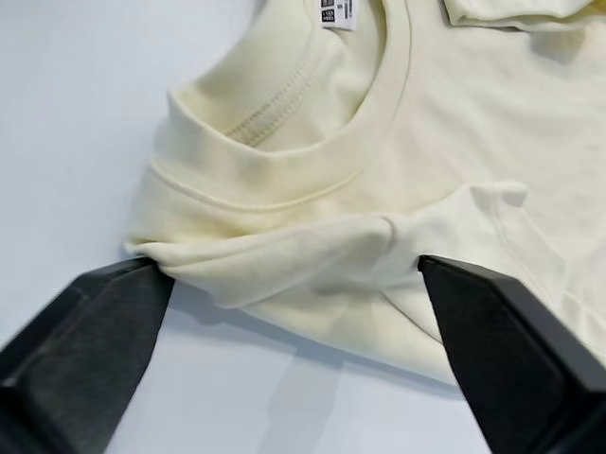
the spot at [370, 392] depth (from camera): 12.7 centimeters
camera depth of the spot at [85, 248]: 8.8 centimeters
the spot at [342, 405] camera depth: 12.1 centimeters
